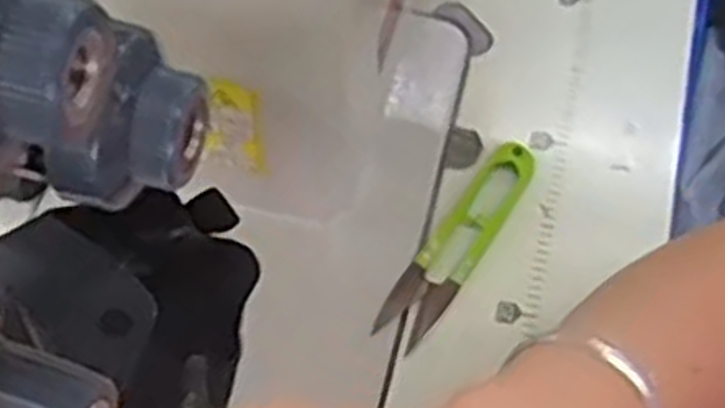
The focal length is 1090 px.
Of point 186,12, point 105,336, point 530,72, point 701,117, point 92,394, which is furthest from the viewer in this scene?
point 701,117

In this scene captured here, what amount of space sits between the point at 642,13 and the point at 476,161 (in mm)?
141

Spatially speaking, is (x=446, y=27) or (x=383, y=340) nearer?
(x=383, y=340)

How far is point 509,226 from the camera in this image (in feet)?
1.701

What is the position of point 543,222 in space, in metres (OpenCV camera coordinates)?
(0.087, 0.009, 0.519)

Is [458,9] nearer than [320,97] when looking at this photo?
No

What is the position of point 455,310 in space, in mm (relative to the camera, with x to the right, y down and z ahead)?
(42, 48, 492)

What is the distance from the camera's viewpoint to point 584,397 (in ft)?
1.084

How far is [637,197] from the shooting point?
527 millimetres

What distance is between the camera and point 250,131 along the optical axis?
0.472m

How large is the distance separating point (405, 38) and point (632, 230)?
0.536 feet

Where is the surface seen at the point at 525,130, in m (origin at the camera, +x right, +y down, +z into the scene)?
(0.083, -0.038, 0.556)

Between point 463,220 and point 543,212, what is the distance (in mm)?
39

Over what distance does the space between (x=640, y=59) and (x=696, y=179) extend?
0.222 metres

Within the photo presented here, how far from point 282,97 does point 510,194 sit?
13.3cm

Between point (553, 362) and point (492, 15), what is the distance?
0.297 meters

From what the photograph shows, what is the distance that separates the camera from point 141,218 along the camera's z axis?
0.377m

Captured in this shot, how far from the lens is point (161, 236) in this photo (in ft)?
1.250

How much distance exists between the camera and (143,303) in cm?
30.8

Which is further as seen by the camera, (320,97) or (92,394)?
(320,97)

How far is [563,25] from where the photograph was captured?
1.926ft

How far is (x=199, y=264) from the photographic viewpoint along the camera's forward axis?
0.386m

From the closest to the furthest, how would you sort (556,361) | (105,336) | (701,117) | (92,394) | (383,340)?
1. (92,394)
2. (105,336)
3. (556,361)
4. (383,340)
5. (701,117)
